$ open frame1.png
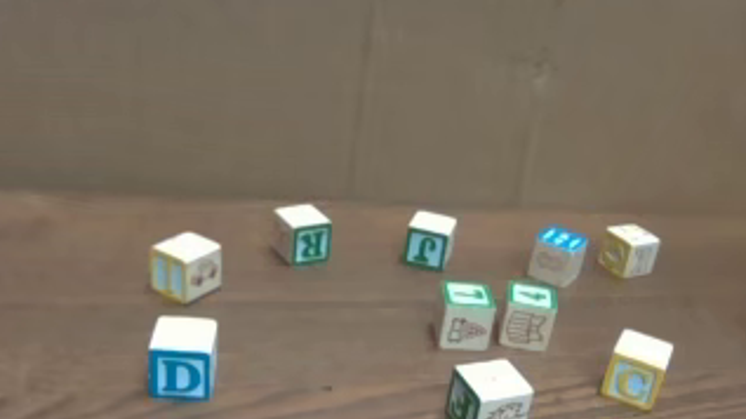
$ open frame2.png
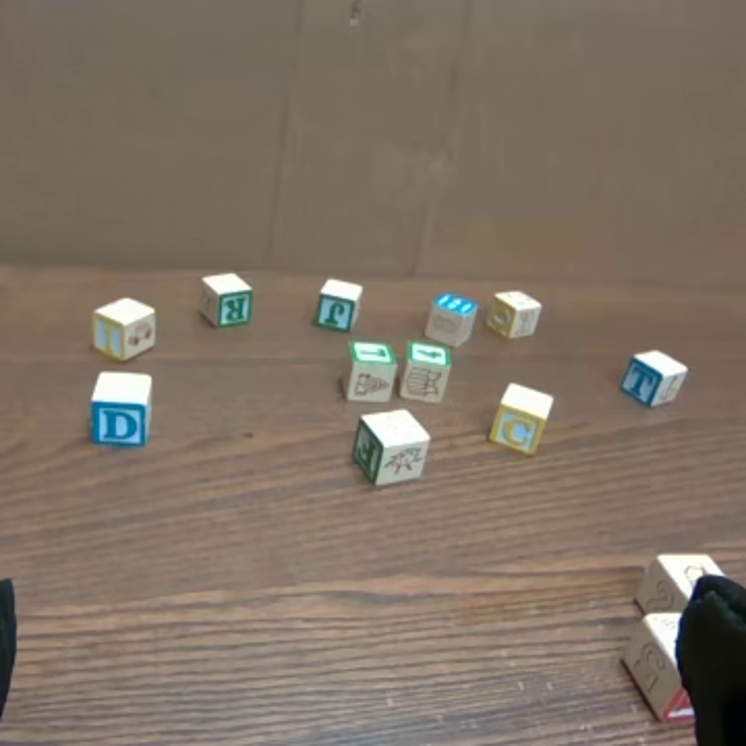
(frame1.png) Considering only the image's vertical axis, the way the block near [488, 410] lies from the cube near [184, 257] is down.
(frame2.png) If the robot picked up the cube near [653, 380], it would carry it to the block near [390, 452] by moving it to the left in the frame.
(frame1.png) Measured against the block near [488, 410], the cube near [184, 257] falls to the left in the image.
